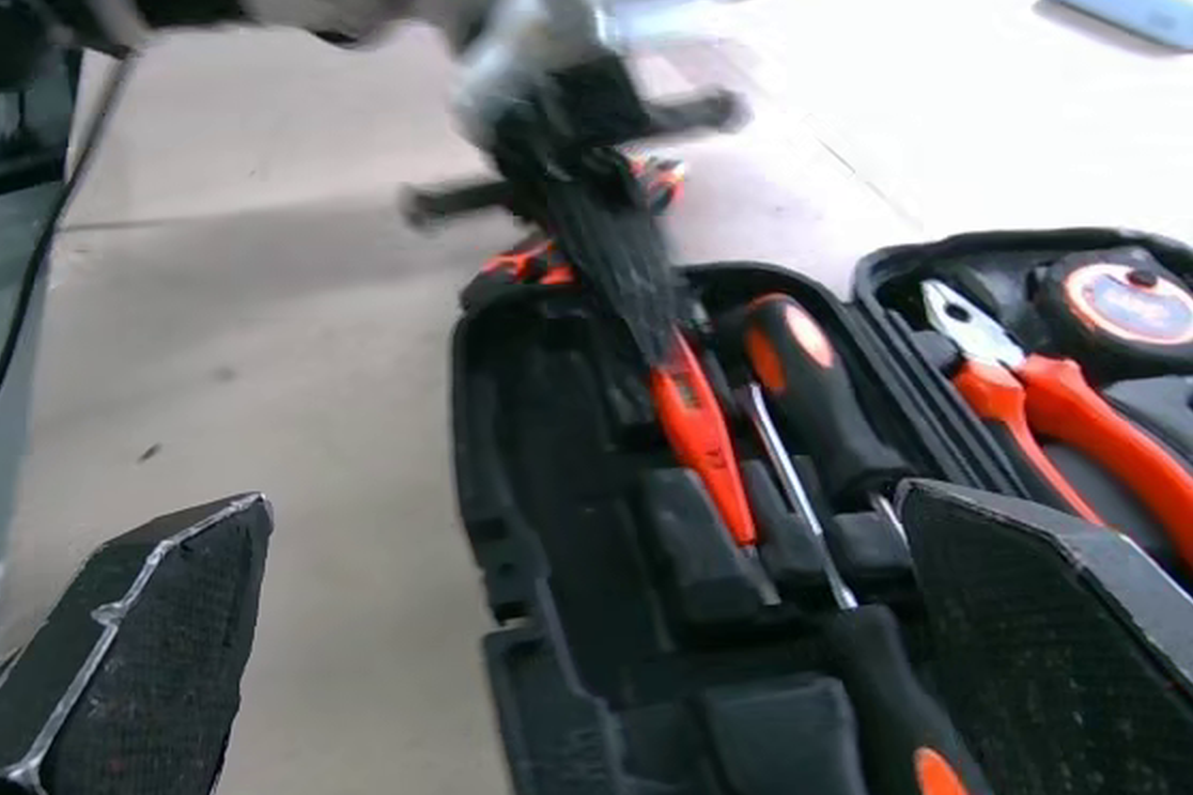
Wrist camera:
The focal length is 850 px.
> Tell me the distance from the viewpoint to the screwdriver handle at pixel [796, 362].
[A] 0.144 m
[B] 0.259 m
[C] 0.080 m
B
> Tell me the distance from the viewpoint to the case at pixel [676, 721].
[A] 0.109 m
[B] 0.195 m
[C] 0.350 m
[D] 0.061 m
B
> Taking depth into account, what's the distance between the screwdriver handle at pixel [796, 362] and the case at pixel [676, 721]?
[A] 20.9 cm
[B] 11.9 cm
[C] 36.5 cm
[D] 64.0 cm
B
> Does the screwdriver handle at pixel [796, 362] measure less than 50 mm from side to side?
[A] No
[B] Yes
B
